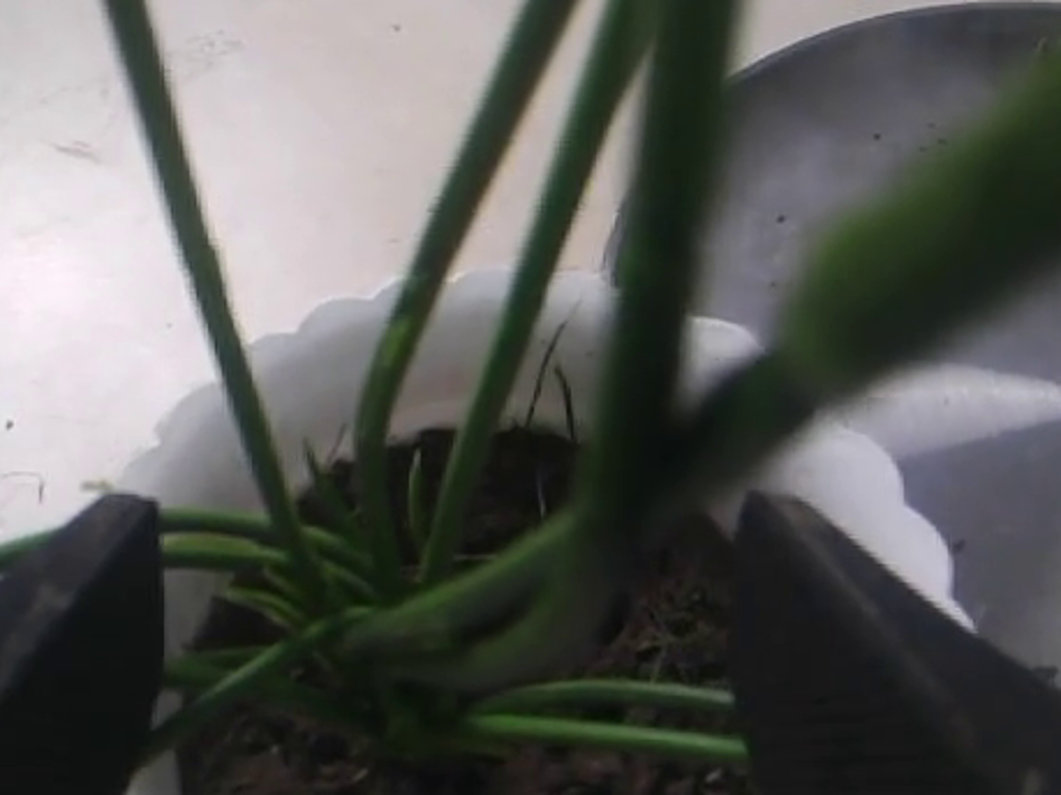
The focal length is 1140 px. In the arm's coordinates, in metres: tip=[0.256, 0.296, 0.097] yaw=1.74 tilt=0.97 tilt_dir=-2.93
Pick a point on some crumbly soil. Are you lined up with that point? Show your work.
Crumbly soil: pixel (646, 763)
Spot straight below the gripper: (469, 716)
Offset right in the image ~ 0.026 m
Offset up in the image ~ -0.006 m
Image right, in the arm's axes = (cos(yaw), sin(yaw)) = (cos(1.74), sin(1.74)) = (-0.168, 0.986)
Image up, in the arm's axes = (-sin(yaw), cos(yaw)) = (-0.986, -0.168)
Move = offset right * image right + offset up * image up = 0.026 * (-0.168, 0.986) + (-0.006) * (-0.986, -0.168) = (0.002, 0.027) m
Target = tip + move = (0.256, 0.296) + (0.002, 0.027) = (0.258, 0.323) m
Length of the move = sqrt(0.002**2 + 0.027**2) = 0.027 m
Lined up (within 0.02 m)? 0.027 >= 0.02, so no
